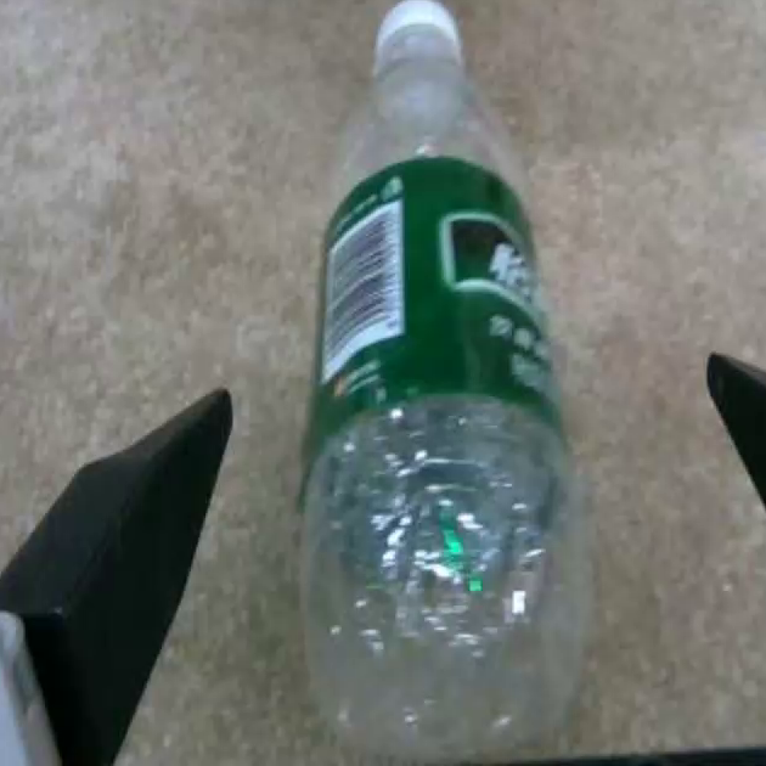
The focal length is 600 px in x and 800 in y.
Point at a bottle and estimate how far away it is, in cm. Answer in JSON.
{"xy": [446, 569], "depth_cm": 11.4}
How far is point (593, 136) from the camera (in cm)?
24.9
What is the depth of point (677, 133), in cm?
25.4
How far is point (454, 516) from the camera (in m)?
0.115
